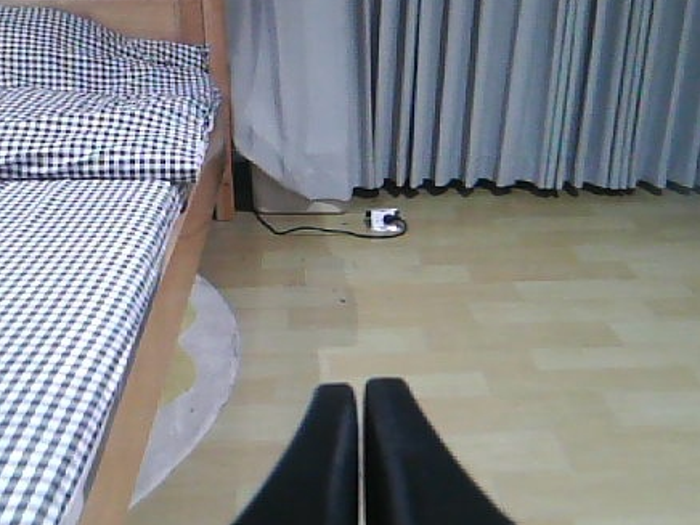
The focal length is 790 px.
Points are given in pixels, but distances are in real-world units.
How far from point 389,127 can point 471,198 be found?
409 millimetres

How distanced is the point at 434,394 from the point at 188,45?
137.1 cm

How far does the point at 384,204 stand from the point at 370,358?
3.459 feet

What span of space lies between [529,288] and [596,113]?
0.928 m

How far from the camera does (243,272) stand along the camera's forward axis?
2348 millimetres

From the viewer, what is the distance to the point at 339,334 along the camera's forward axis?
6.663ft

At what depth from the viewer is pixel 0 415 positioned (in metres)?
0.884

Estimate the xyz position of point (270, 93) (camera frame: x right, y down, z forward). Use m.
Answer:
(-0.260, -0.555, 2.604)

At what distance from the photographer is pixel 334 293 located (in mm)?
2240

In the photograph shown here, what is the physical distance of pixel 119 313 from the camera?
1143mm

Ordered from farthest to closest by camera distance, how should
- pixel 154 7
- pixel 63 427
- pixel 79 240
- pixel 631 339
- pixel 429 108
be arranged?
pixel 429 108, pixel 154 7, pixel 631 339, pixel 79 240, pixel 63 427

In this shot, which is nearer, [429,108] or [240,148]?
[240,148]

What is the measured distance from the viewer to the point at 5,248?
129.2 centimetres

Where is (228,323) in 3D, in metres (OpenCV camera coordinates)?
(-0.310, 0.157, 2.049)

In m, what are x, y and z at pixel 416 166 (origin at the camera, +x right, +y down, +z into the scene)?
(0.244, -0.351, 2.884)

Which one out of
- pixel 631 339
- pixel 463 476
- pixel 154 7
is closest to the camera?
pixel 463 476

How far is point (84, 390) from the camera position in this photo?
0.958m

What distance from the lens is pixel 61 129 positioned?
1662mm

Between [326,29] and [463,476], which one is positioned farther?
[326,29]

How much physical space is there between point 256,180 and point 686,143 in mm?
1581

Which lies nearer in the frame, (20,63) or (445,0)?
(20,63)

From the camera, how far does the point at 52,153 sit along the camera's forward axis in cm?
160.8

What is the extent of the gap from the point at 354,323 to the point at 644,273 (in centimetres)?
92.6
